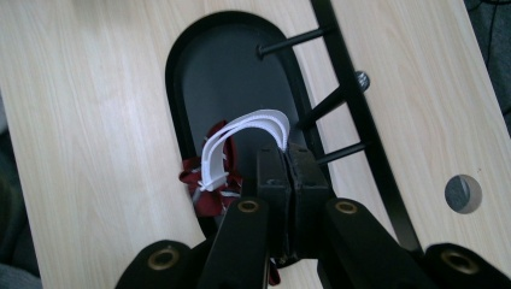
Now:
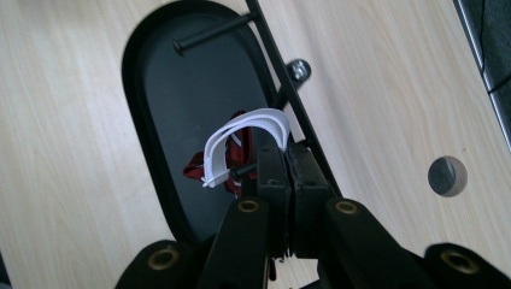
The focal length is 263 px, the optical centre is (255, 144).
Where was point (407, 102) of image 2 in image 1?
[428, 121]
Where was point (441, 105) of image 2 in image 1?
[459, 126]
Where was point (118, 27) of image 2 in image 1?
[162, 31]
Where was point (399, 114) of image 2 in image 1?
[419, 132]
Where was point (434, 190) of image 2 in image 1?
[450, 207]
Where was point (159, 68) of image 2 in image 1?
[198, 71]
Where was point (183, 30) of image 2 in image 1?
[223, 39]
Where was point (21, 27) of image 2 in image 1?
[73, 25]
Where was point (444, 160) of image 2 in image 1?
[460, 179]
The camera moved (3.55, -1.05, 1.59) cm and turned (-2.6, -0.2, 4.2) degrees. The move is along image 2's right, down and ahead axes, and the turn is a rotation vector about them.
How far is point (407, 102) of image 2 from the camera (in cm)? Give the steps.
In image 1: (428, 121)
Lens distortion: small
With the camera's turn undone = (428, 121) rotated by (2.6, 0.2, -4.2) degrees = (428, 96)
Shift in x = 428 - 407 = 21 px
Pixels from centre = 428 - 255 = 173 px
Depth = (focal length · move right - pixels from centre · move ahead) / shift = (263 · 3.55 - 173 · 1.59) / 21 = (933.65 - 275.07) / 21 = 658.58 / 21 = 31.4 cm
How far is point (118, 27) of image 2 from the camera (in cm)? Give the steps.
In image 1: (162, 31)
Lens distortion: small
With the camera's turn undone = (162, 31) rotated by (2.6, 0.2, -4.2) degrees = (153, 24)
Shift in x = 153 - 118 = 35 px
Pixels from centre = 153 - 255 = -102 px
Depth = (focal length · move right - pixels from centre · move ahead) / shift = (263 · 3.55 - (-102) · 1.59) / 35 = (933.65 - (-162.18)) / 35 = 1095.83 / 35 = 31.3 cm
